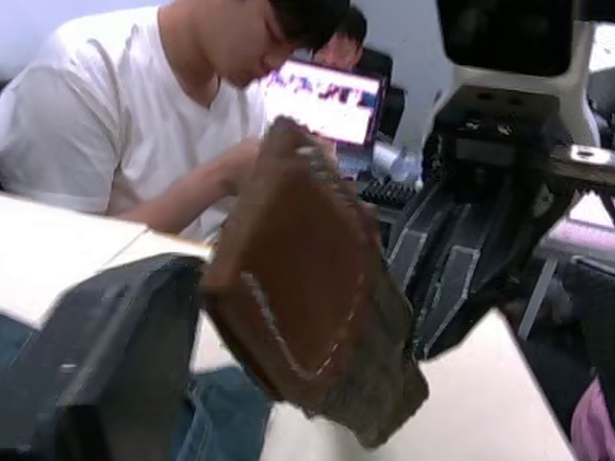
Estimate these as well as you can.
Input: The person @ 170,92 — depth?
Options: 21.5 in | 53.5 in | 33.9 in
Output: 33.9 in
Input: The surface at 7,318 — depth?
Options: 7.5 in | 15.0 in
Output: 15.0 in
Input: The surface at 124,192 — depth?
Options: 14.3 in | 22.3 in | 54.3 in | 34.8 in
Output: 34.8 in
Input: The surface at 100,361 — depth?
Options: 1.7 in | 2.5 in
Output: 2.5 in
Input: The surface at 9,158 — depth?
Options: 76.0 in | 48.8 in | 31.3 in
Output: 31.3 in
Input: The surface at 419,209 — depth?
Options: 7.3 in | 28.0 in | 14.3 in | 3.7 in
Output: 7.3 in
